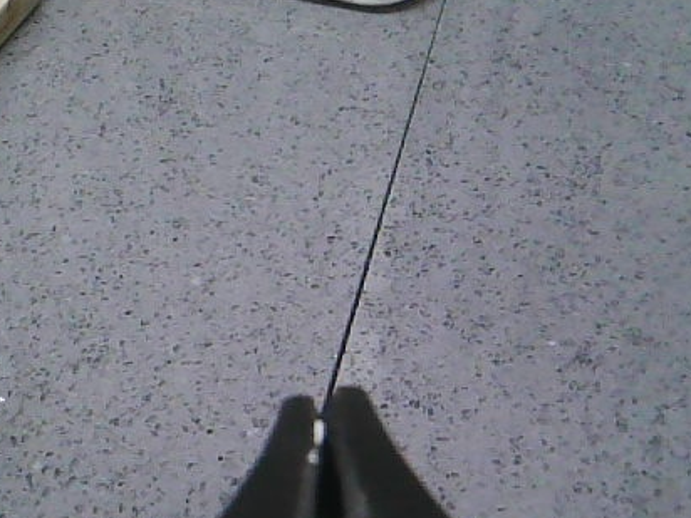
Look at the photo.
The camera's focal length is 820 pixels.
Is the separation between the spot at <4, 31> and the camera under 9 inches? Reply YES or NO. NO
How far does the spot at <431, 476> lie from the point of view of this shot? No need to be exact. Don't use digits. eleven inches
Determine the distance from the spot at <4, 31> to the spot at <9, 131>. No need to be exact. Don't use digits. three inches
